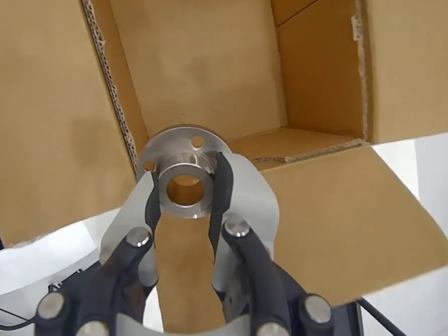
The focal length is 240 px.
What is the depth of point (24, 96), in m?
0.175
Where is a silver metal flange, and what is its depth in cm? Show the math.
Position in the image: (182, 153)
Edges: (165, 212), (194, 126)
Size in pixels = √((194 − 165)² + (212 − 126)²) = 91 px
Real size ≈ 5.1 cm
Depth = focal length × real size / size in pixels = 240 × 5.1 / 91 = 13.5 cm
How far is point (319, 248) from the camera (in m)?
0.181
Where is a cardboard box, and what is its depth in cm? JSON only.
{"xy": [309, 41], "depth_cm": 27.5}
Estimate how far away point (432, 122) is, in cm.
21.3
